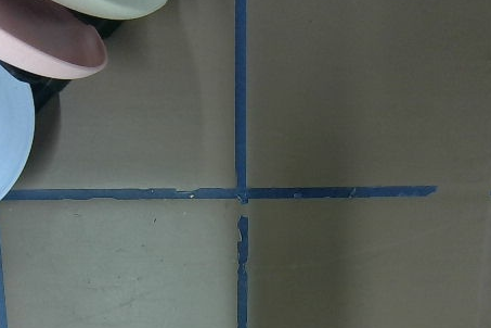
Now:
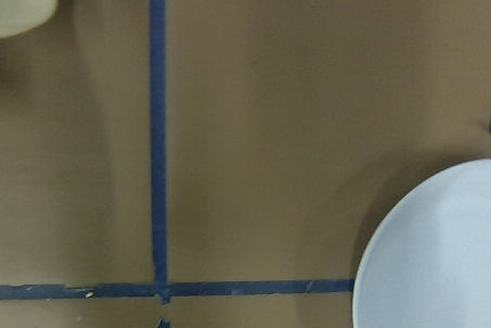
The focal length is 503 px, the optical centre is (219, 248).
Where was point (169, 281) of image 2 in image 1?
[247, 187]
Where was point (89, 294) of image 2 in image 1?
[192, 196]
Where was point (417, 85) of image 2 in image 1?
[439, 31]
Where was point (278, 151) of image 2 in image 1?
[327, 88]
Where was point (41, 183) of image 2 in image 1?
[160, 117]
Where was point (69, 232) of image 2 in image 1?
[178, 151]
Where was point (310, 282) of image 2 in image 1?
[354, 189]
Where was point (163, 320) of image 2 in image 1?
[242, 216]
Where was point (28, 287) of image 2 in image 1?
[151, 190]
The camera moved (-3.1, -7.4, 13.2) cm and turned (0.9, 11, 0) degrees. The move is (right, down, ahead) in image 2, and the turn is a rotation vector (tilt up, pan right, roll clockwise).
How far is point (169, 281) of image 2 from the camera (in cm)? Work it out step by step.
Same point in image 1: (247, 187)
Lens distortion: small
Corrected for the turn = (247, 187) rotated by (-0.9, -11, 0) degrees = (150, 195)
Disparity in y = 195 - 281 = -86 px
Pixels from centre = 195 - 248 = -53 px
Depth = (focal length · move down - pixels from centre · move ahead) / disparity = (503 · (-7.4) - (-53) · 13.2) / (-86) = (-3722.2 - (-699.6)) / (-86) = -3022.6 / (-86) = 35.1 cm
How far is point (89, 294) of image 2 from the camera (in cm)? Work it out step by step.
Same point in image 1: (192, 196)
Lens distortion: small
Corrected for the turn = (192, 196) rotated by (-0.9, -11, 0) degrees = (93, 203)
Disparity in y = 203 - 294 = -91 px
Pixels from centre = 203 - 248 = -45 px
Depth = (focal length · move down - pixels from centre · move ahead) / disparity = (503 · (-7.4) - (-45) · 13.2) / (-91) = (-3722.2 - (-594)) / (-91) = -3128.2 / (-91) = 34.4 cm
